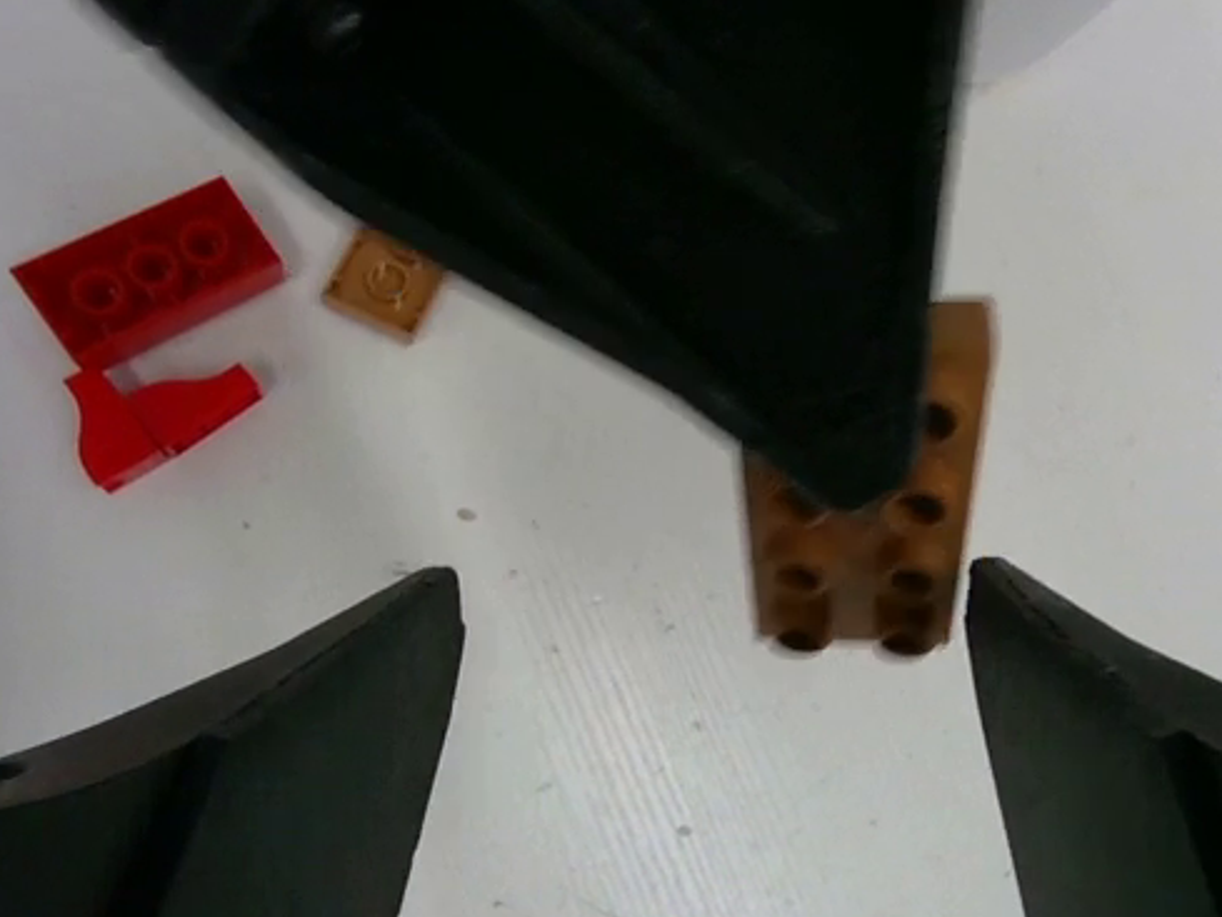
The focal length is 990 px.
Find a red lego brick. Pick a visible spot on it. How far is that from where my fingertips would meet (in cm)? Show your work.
Where the fingertips would meet: pixel (712, 584), depth ≈ 14.9 cm
Red lego brick: pixel (168, 268), depth ≈ 29.1 cm
Forward = object depth - fingertip depth = 29.1 - 14.9 = 14.2 cm
Right of the fingertips ≈ -16.7 cm
Down from the fingertips ≈ -7.5 cm
Total distance = √(forward² + right² + down²) = √(14.2² + (-16.7)² + (-7.5)²) = 23.2 cm
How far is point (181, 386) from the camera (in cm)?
29.0
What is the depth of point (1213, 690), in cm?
9.1
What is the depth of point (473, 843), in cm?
30.9
